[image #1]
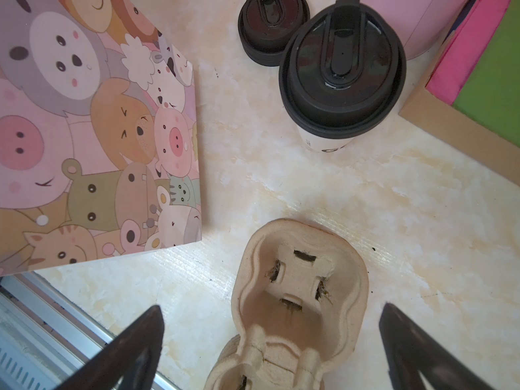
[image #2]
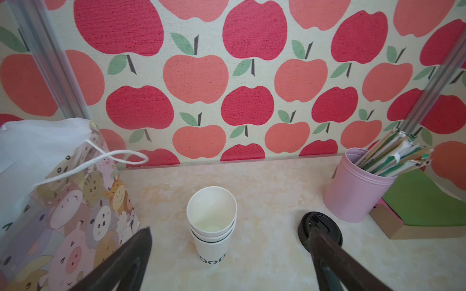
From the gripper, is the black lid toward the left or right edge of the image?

Right.

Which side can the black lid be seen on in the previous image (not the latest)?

Right.

